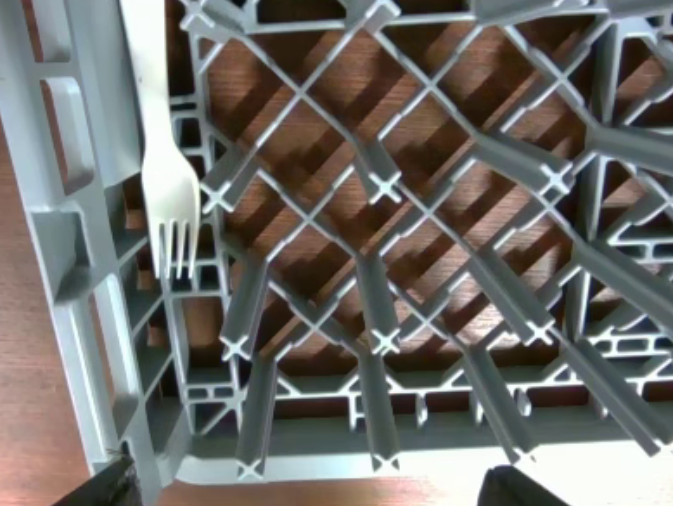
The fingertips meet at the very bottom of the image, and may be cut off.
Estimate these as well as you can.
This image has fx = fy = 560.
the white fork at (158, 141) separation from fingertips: 178 millimetres.
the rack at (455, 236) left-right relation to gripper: Right.
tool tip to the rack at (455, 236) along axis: 174 millimetres.
